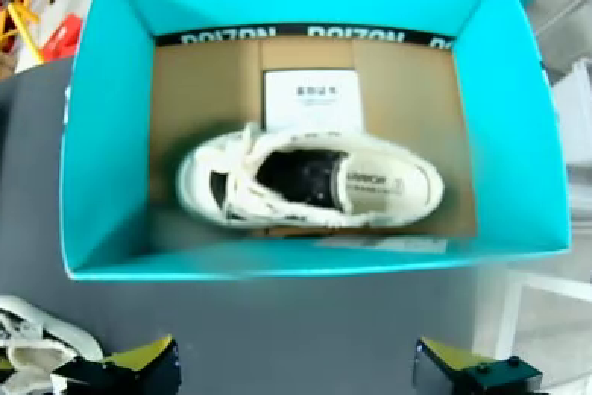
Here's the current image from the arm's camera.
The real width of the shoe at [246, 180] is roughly 3.1in.
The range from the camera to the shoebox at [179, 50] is 13.2in.
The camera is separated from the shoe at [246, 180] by 10.3in.
